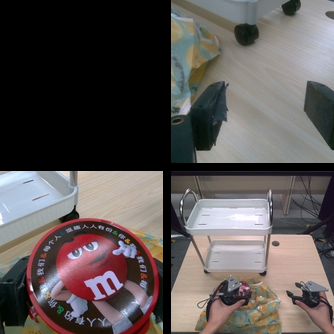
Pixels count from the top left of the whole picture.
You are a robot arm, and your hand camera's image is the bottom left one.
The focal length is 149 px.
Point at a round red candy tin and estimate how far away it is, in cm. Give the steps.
Position in the image: (90, 275)
Endpoints: (26, 277), (157, 275)
Size in the image = √((157 − 26)² + (277 − 275)²) = 131 px
Physical size ≈ 6.6 cm
Depth = focal length × physical size ÷ size in the image = 149 × 6.6 ÷ 131 = 7.5 cm
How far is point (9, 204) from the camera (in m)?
0.267
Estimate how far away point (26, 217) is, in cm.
20.3
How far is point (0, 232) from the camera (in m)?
0.193
